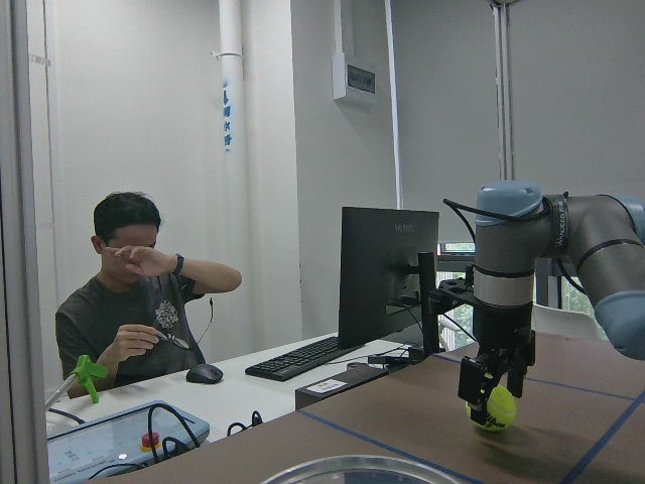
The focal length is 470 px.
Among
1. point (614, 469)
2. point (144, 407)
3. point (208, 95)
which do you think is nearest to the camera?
point (614, 469)

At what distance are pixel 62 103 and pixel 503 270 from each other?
239.8 cm

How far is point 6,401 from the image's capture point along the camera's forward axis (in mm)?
470

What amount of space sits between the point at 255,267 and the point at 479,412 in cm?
215.8

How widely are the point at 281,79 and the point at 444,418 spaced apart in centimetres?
218.9

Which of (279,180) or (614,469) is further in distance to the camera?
(279,180)

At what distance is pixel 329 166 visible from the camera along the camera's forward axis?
2.653m

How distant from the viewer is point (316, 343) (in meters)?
1.590

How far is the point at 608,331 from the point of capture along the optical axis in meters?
0.488

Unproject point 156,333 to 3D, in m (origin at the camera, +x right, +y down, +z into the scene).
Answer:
(-0.436, 0.235, 1.230)

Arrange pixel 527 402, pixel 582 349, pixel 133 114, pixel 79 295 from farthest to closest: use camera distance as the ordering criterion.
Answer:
pixel 133 114 > pixel 79 295 > pixel 582 349 > pixel 527 402

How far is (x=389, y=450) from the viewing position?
2.054 feet

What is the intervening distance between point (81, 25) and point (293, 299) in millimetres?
1777

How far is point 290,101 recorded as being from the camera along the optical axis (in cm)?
248.9

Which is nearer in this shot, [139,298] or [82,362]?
[82,362]

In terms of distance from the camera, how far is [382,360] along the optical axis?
1.252 meters

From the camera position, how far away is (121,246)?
1332 mm

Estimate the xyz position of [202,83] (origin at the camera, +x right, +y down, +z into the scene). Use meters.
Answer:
(-0.730, -0.975, 2.835)

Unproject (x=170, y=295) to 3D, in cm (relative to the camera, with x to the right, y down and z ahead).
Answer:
(-49.1, 16.8, 151.7)

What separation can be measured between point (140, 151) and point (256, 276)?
3.084ft

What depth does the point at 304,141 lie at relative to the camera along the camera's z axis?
2525 millimetres

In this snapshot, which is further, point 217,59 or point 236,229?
point 217,59

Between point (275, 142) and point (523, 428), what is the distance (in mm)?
2135
